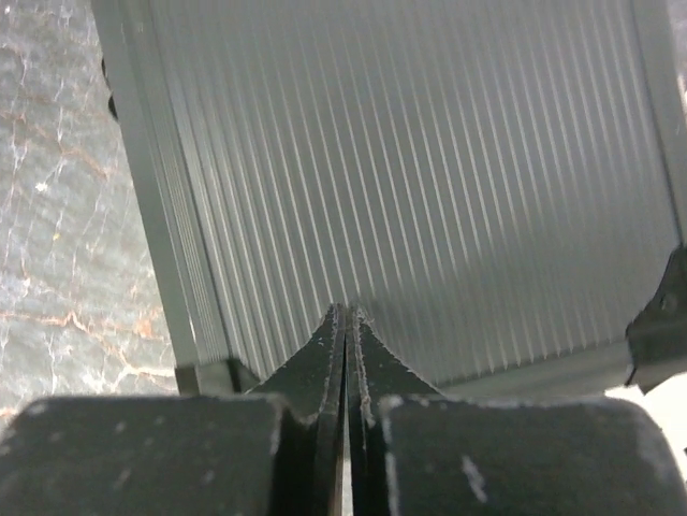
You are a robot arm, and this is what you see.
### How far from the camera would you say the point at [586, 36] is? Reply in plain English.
It's about 164mm away.

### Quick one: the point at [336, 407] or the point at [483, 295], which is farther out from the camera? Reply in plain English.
Probably the point at [483, 295].

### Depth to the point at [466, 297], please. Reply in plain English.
It's roughly 165mm from the lens.

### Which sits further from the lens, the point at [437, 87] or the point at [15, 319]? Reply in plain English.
The point at [15, 319], it's more distant.

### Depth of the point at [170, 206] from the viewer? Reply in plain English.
It's about 164mm away.

